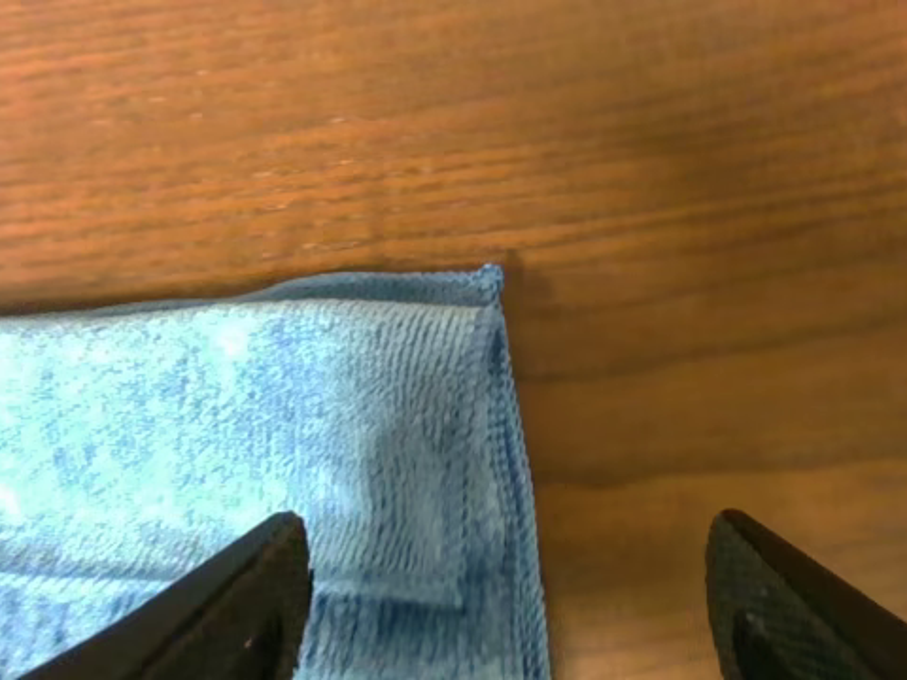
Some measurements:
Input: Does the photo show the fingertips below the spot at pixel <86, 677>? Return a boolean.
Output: false
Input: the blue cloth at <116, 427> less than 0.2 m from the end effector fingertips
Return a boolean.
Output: true
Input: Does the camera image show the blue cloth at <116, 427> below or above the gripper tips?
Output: above
